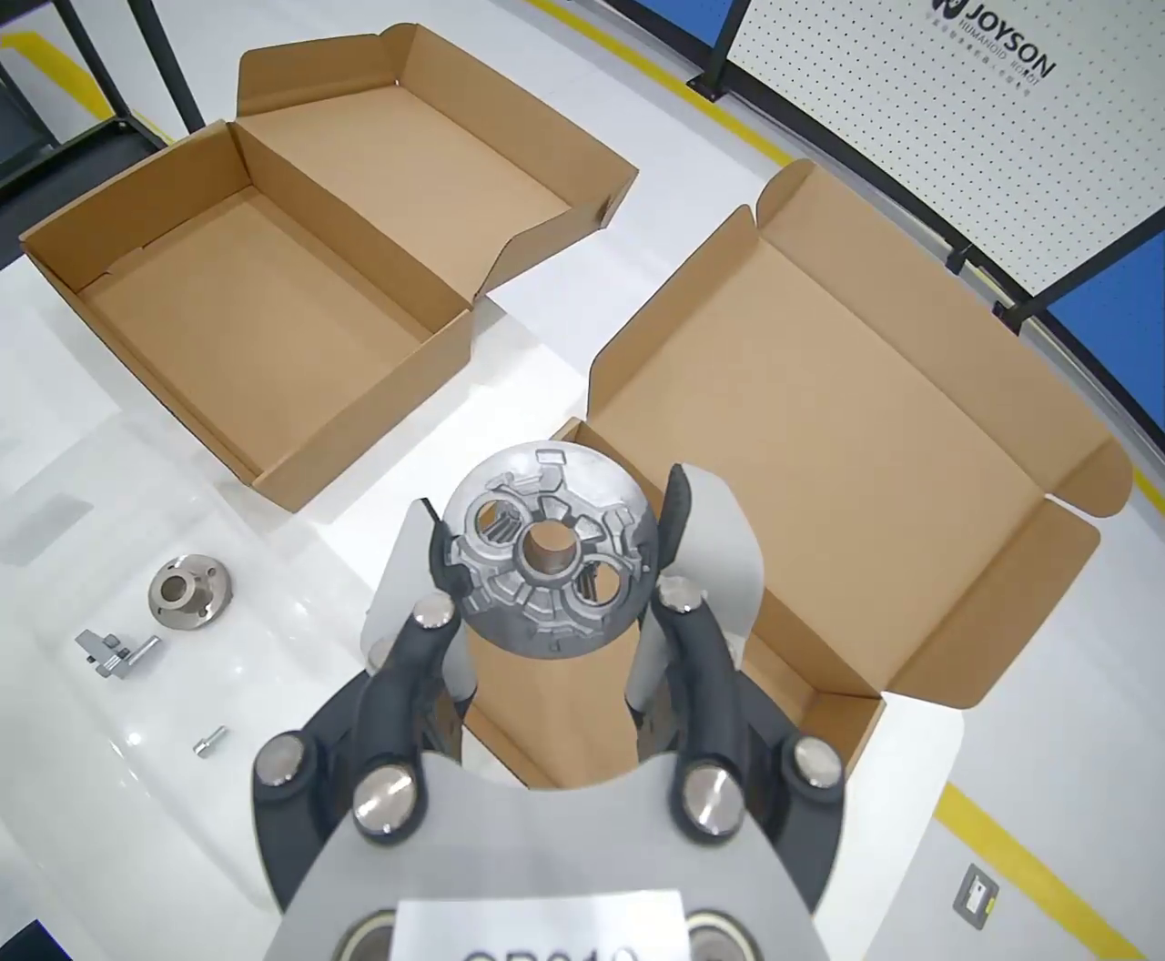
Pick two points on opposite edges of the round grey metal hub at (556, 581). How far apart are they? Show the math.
Physical size ≈ 5.6 cm
Edges: (541, 442), (565, 657)
Apparent size = √((565 - 541)² + (657 - 442)²) = 216 px
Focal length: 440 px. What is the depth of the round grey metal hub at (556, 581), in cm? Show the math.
Distance = focal length × physical size / apparent size = 440 × 5.6 / 216 = 11.4 cm
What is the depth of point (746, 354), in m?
0.322
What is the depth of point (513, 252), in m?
0.369
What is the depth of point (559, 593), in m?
0.110
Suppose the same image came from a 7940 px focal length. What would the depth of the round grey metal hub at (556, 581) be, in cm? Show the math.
Distance = focal length × physical size / apparent size = 7940 × 5.6 / 216 = 205.9 cm
